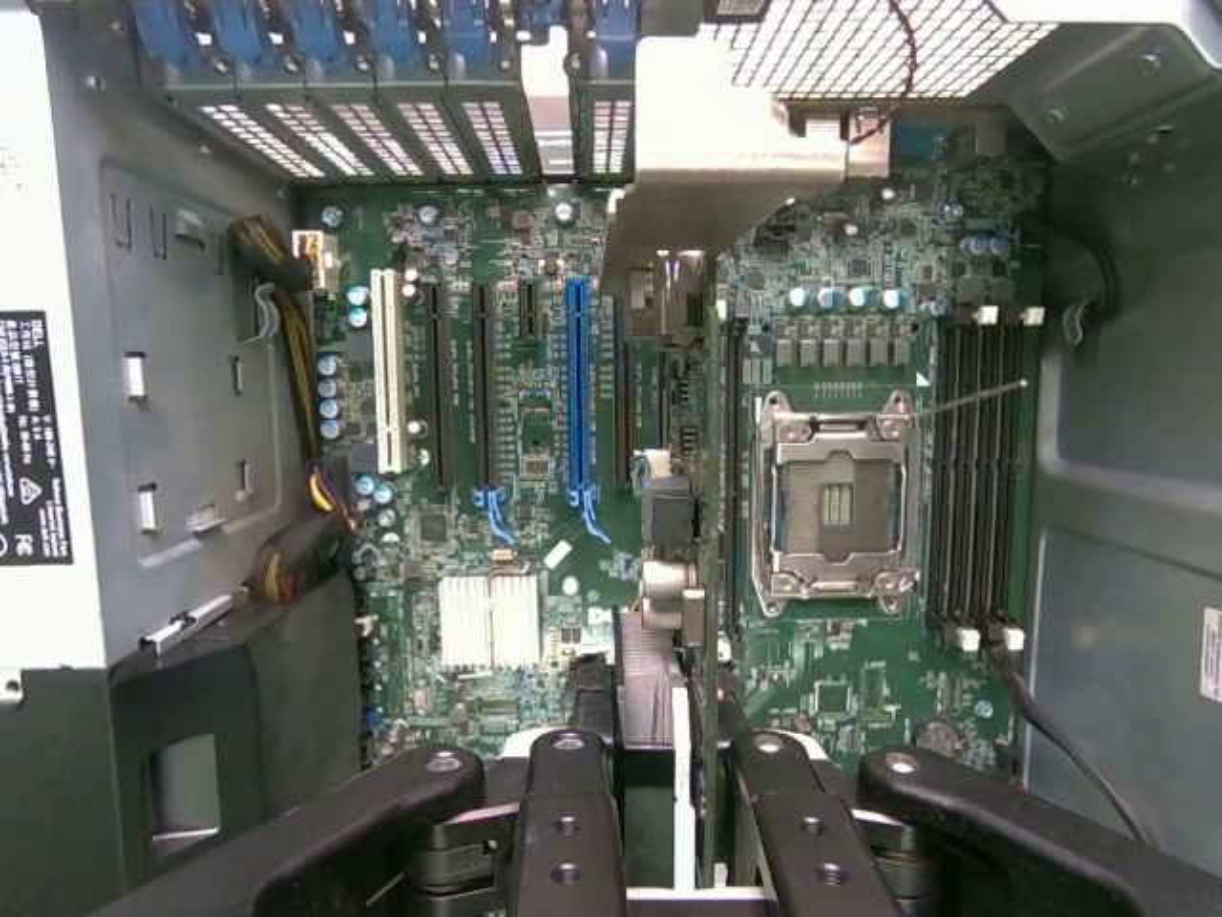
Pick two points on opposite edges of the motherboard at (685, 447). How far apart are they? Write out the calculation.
Physical span ≈ 31.6 cm
Edge pixels: (327, 447), (1030, 447)
Apparent span = 1030 − 327 = 703 px
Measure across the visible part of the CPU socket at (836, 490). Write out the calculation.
Physical span ≈ 8.4 cm
Edge pixels: (836, 413), (836, 598)
Apparent span = 598 − 413 = 185 px
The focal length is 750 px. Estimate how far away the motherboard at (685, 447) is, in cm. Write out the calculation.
Depth = focal length × physical span / apparent span = 750 × 31.6 / 703 = 33.7 cm
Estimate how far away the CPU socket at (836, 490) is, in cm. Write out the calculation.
Depth = focal length × physical span / apparent span = 750 × 8.4 / 185 = 34.1 cm
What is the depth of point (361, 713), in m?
0.338
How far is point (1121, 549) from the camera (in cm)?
28.9
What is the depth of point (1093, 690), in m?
0.305
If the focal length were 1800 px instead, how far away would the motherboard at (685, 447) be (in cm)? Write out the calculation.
Depth = focal length × physical span / apparent span = 1800 × 31.6 / 703 = 80.9 cm
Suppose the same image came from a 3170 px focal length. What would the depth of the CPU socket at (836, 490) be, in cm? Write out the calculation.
Depth = focal length × physical span / apparent span = 3170 × 8.4 / 185 = 143.9 cm
